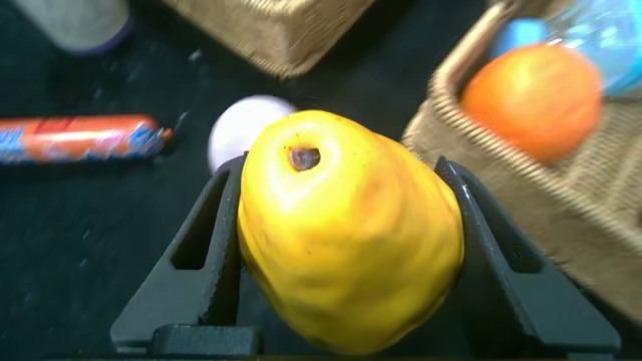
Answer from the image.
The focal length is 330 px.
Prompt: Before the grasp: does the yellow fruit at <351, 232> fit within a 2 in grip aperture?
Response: No.

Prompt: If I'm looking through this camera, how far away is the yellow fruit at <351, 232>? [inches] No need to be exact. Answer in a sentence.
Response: The depth is 3 in.

